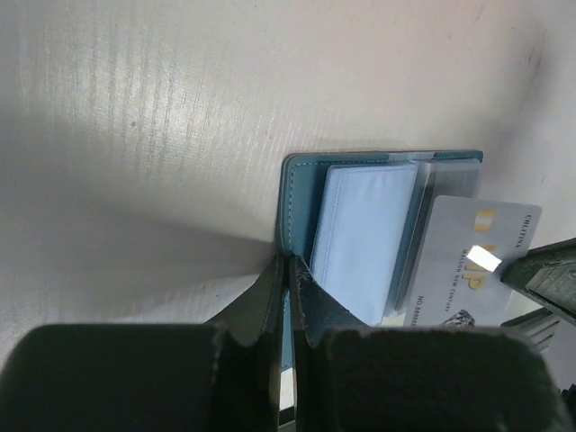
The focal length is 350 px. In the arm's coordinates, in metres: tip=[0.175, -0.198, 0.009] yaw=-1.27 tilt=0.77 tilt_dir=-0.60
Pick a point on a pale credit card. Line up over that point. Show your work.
Pale credit card: at (459, 290)
Where the gripper would land: (281, 258)
Error right in the picture ≈ 0.097 m
Error up in the picture ≈ -0.039 m
Picture right, in the arm's axes = (cos(yaw), sin(yaw)) = (cos(-1.27), sin(-1.27)) = (0.296, -0.955)
Picture up, in the arm's axes = (-sin(yaw), cos(yaw)) = (0.955, 0.296)
Move = error right × picture right + error up × picture up = 0.097 × (0.296, -0.955) + (-0.039) × (0.955, 0.296) = (-0.009, -0.104) m
Target = tip + move = (0.175, -0.198) + (-0.009, -0.104) = (0.166, -0.302) m
Distance to move = √((-0.009)² + (-0.104)²) = 0.104 m
Lined up already (within 0.02 m)? 0.104 ≥ 0.02, so no
